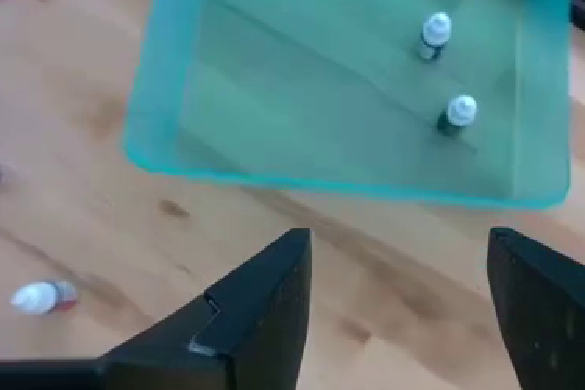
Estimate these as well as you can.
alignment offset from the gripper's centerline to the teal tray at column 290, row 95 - Left by 6.2 centimeters / down by 2.3 centimeters
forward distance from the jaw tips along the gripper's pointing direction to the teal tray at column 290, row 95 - 25.9 centimeters
